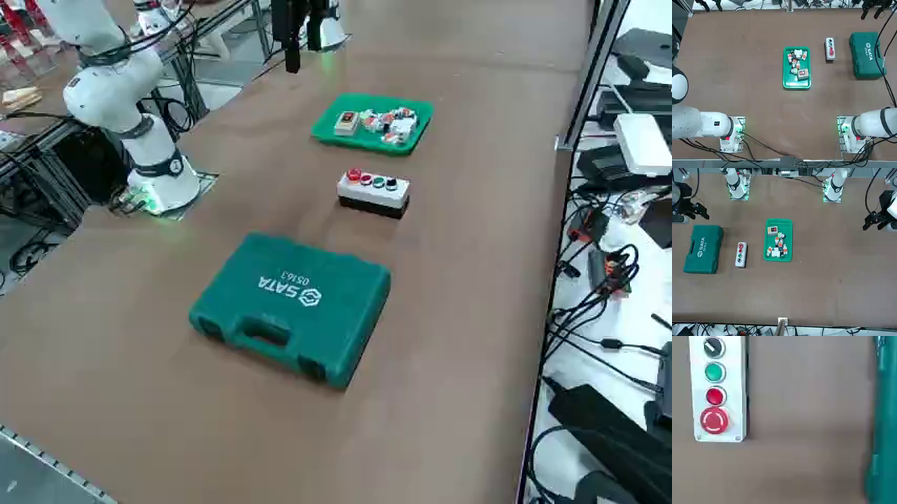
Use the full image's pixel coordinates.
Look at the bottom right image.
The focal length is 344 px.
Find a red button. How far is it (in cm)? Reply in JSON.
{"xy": [714, 421], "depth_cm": 47.9}
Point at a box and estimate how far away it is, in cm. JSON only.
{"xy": [717, 381], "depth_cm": 47.6}
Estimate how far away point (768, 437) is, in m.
0.57
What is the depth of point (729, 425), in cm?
49.6
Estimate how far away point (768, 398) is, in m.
0.55
